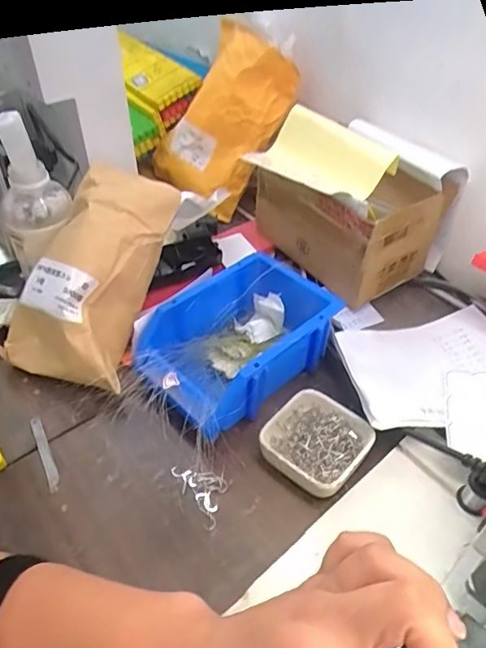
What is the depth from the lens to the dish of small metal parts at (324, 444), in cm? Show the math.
Opposite edges: (276, 413), (354, 472)
Actual span parallel to the image plane ≈ 8.8 cm
Span in pixels = √((354 - 276)² + (472 - 413)²) = 98 px
Focal length ≈ 510 px
Distance from the camera = focal length · actual span / span in pixels = 510 · 8.8 / 98 = 45.8 cm
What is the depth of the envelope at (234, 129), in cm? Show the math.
Opposite edges: (268, 39), (191, 192)
Actual span parallel to the image plane ≈ 24.1 cm
Span in pixels = √((268 - 191)² + (192 - 39)²) = 171 px
Distance from the camera = focal length · actual span / span in pixels = 510 · 24.1 / 171 = 71.9 cm
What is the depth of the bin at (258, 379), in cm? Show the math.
Opposite edges: (168, 401), (315, 283)
Actual span parallel to the image plane ≈ 18.9 cm
Span in pixels = √((315 - 168)² + (401 - 283)²) = 189 px
Distance from the camera = focal length · actual span / span in pixels = 510 · 18.9 / 189 = 51.0 cm
